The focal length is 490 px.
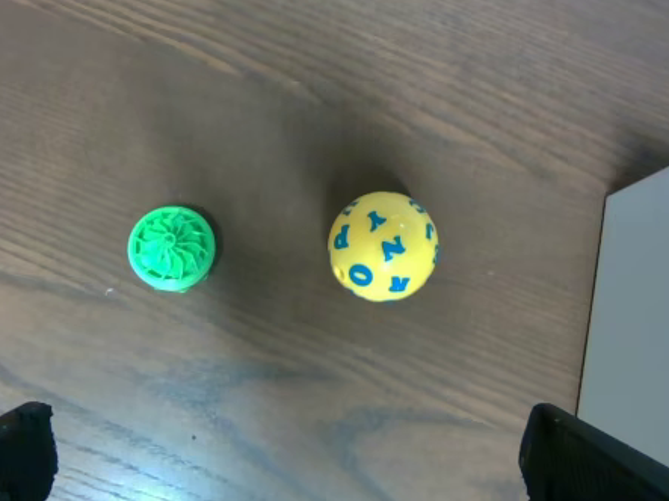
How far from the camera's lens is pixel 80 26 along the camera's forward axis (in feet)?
1.102

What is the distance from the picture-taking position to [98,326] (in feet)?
0.948

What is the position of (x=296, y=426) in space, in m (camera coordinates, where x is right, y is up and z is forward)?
(-0.024, -0.108, 0.299)

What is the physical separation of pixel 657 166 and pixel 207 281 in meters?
0.347

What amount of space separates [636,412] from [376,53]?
0.286m

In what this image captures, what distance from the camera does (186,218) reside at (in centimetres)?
29.1

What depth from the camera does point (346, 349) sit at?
1.039ft

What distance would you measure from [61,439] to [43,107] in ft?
0.715

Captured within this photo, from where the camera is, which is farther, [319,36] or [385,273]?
[319,36]

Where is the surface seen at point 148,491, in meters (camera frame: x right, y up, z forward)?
(-0.108, -0.141, 0.273)

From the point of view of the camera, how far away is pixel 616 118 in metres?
0.402

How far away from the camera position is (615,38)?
42.2 cm

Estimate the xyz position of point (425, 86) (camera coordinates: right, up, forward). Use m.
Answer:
(0.066, 0.123, 0.377)

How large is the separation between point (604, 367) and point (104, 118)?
35.8cm

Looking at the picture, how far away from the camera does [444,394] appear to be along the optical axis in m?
0.322

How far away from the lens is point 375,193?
290mm

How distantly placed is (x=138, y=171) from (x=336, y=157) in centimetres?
13.6

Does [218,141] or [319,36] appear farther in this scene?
[319,36]

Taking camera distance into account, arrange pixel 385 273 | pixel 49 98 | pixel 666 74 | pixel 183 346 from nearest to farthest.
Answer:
1. pixel 385 273
2. pixel 183 346
3. pixel 49 98
4. pixel 666 74

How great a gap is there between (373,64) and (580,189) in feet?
0.584

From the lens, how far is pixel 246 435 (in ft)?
0.957

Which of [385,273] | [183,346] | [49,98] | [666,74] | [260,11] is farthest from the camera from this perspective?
[666,74]

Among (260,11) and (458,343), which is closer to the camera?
(458,343)
